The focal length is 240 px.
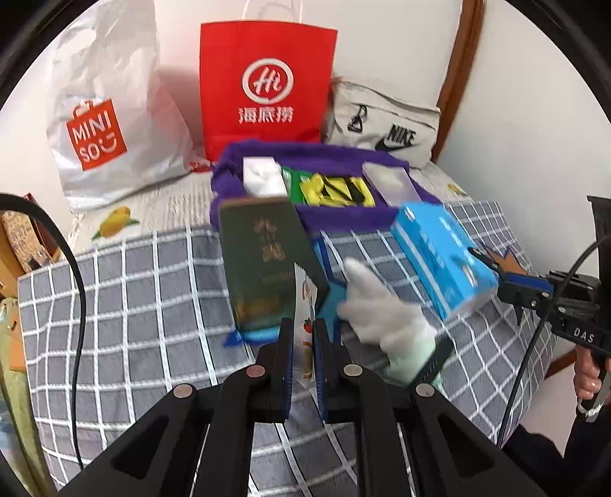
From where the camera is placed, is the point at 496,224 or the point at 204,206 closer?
the point at 204,206

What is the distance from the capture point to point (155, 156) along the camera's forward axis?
0.278 metres

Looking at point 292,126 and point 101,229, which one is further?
point 292,126

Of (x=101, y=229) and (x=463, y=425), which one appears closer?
(x=463, y=425)

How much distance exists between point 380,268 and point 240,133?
331 millimetres

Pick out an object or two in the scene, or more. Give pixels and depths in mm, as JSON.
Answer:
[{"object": "sachet", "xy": [304, 324], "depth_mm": 106}, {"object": "white glove", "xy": [377, 305], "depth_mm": 207}, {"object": "quilt", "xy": [126, 305], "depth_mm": 197}, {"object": "dark tin", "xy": [264, 259], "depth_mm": 187}]

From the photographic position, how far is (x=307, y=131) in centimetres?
39.8

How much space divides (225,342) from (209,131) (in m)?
0.359

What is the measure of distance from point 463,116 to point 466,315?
70.7 cm

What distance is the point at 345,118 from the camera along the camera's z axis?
41.0 centimetres

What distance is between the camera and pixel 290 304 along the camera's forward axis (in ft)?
0.620

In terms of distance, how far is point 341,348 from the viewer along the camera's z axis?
0.094 metres

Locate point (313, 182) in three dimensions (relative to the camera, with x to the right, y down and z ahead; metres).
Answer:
(0.017, -0.119, 0.321)

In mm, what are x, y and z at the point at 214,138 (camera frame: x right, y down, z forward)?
(-159, -232, 363)

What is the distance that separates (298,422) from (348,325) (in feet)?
0.356

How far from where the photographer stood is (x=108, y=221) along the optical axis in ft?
0.874

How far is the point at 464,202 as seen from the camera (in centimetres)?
41.8

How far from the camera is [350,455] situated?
0.148 metres
